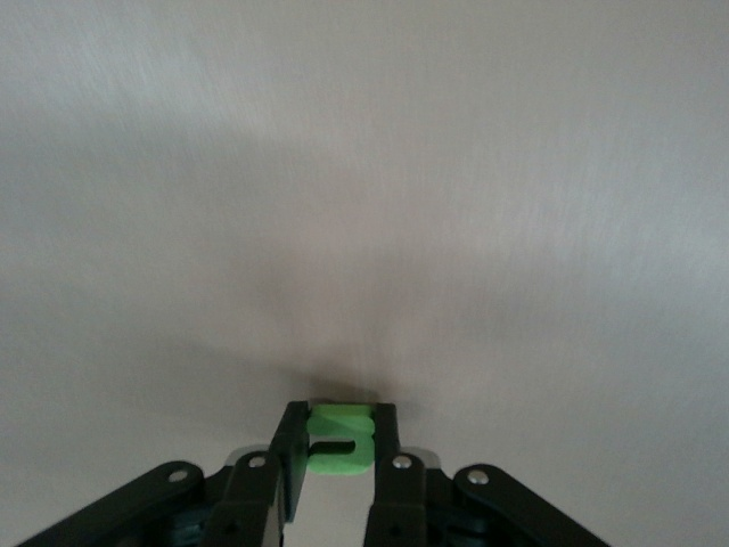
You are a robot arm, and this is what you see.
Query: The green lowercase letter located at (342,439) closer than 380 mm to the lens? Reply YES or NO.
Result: YES
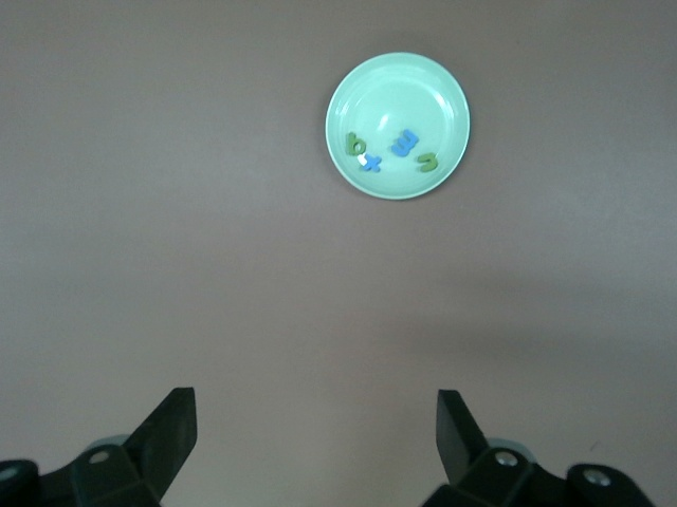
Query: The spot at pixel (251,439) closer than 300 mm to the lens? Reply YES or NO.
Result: NO
